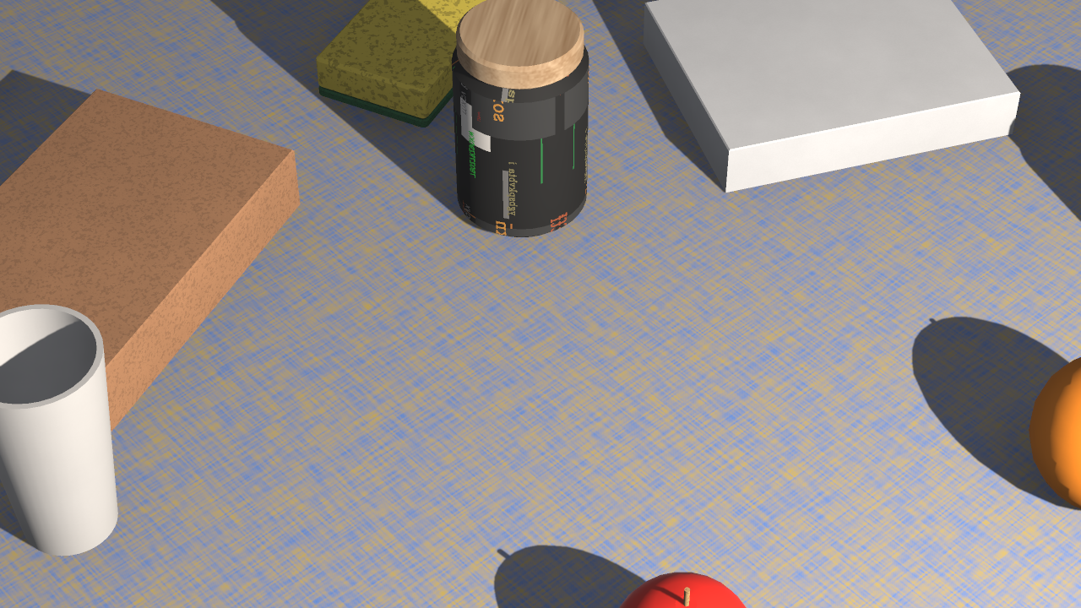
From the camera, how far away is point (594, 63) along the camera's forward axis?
1266 millimetres

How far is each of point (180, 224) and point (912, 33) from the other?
44.8cm

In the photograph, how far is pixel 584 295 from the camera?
1120mm

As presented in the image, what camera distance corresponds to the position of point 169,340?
1.078 m

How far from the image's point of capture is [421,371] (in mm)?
1081

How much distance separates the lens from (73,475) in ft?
3.123

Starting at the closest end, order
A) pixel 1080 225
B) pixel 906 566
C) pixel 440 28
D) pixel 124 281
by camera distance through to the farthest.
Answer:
pixel 906 566 < pixel 124 281 < pixel 1080 225 < pixel 440 28

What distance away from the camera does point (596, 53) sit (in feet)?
4.177

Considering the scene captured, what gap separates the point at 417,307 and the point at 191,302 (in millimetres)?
120

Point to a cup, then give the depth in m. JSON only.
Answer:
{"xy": [57, 431], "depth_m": 0.925}

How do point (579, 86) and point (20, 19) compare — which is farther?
point (20, 19)

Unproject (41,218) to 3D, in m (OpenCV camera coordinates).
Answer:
(-0.265, -0.046, 1.105)

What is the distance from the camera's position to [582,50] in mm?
1092

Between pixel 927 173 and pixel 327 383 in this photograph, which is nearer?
pixel 327 383

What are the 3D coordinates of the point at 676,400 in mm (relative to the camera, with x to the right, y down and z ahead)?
(69, 50, 1065)

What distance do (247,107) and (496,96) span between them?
217 mm

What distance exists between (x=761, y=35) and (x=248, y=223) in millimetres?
330

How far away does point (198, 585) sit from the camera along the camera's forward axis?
0.981 metres
